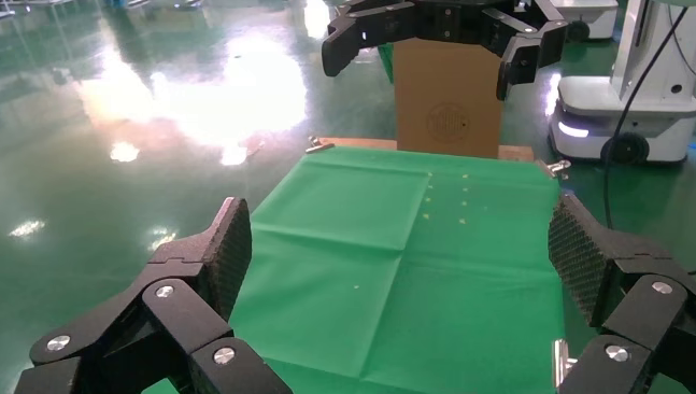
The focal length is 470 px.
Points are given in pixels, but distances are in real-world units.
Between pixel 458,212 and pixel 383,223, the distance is 15 centimeters.
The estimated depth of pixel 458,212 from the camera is 90 centimeters.
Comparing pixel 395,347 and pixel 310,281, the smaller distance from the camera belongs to pixel 395,347.
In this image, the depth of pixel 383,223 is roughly 87 centimeters.
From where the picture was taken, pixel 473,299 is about 72 centimeters away.
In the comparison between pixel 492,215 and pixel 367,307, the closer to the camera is pixel 367,307.
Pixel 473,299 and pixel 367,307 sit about 17 centimeters from each other.
